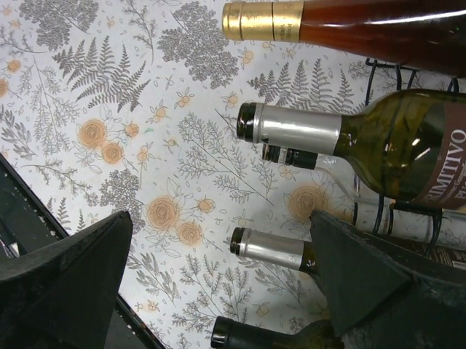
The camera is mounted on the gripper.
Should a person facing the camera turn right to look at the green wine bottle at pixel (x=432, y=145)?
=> no
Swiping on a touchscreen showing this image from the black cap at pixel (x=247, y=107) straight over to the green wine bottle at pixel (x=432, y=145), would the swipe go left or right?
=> right
